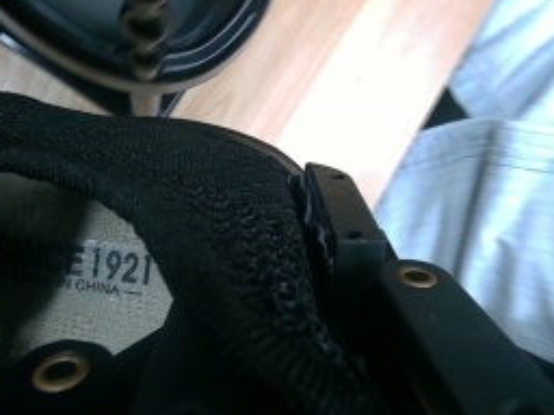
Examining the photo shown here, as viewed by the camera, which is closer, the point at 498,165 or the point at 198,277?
the point at 198,277

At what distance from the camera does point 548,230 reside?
0.340 meters

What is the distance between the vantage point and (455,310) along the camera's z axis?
0.072 m

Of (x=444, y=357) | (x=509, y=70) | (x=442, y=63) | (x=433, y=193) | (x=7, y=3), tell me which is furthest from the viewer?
(x=509, y=70)

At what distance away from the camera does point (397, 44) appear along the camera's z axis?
0.340 meters

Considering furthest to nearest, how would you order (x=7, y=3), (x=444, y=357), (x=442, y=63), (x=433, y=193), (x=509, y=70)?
(x=509, y=70) > (x=433, y=193) > (x=442, y=63) > (x=7, y=3) > (x=444, y=357)

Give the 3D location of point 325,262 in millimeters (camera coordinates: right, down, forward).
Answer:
(9, 10, 86)

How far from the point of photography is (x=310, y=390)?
63 millimetres

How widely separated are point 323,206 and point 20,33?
5.67 inches

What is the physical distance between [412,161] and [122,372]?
1.147 feet

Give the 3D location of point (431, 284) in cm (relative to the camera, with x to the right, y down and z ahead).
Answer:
(2.6, 1.3, 8.0)

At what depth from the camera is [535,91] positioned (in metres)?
0.382

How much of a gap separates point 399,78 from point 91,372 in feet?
1.055

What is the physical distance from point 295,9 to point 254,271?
283mm

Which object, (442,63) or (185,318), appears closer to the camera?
(185,318)

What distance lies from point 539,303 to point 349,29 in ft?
0.776

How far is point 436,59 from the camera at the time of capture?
13.74 inches

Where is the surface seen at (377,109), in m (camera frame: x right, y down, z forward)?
(0.071, -0.069, 0.336)

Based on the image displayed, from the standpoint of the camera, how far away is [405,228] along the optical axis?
381 mm

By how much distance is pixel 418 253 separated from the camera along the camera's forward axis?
0.382 meters

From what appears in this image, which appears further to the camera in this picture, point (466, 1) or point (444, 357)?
point (466, 1)

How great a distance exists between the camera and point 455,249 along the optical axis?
0.372 meters
